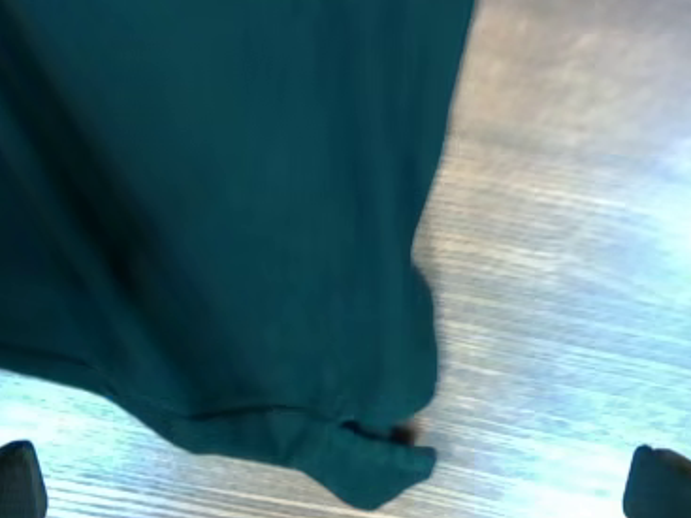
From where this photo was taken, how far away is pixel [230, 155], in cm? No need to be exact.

around 24 cm

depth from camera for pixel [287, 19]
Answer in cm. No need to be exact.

around 22 cm

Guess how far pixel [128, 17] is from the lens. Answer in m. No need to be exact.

around 0.22 m

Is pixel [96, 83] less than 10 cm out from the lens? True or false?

false

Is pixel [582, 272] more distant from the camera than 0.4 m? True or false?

false

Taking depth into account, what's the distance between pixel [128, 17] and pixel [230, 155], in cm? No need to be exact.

around 6 cm

